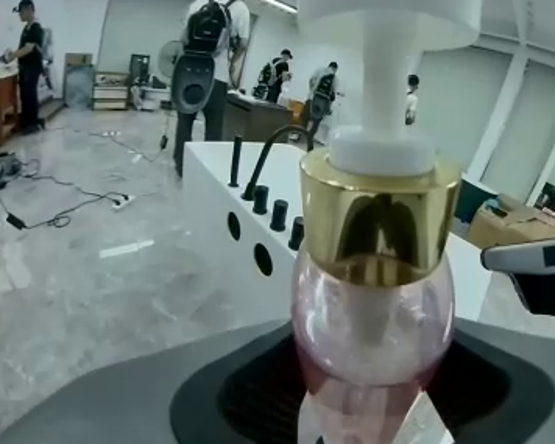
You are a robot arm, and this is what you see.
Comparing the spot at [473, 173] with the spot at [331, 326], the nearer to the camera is the spot at [331, 326].
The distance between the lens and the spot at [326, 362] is 0.08 m.
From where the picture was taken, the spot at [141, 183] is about 1.98 m away.
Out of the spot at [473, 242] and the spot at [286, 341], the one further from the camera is the spot at [473, 242].
